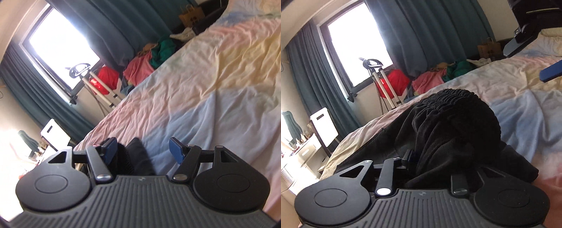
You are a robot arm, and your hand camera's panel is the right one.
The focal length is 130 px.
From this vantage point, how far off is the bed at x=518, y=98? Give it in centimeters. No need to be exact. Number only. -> 28
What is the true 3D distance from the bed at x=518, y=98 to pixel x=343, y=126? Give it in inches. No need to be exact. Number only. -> 82
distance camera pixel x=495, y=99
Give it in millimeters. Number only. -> 334
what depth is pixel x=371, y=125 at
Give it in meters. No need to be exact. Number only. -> 0.57
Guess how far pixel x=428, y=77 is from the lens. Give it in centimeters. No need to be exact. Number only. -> 136
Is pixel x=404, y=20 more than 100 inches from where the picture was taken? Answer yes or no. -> No
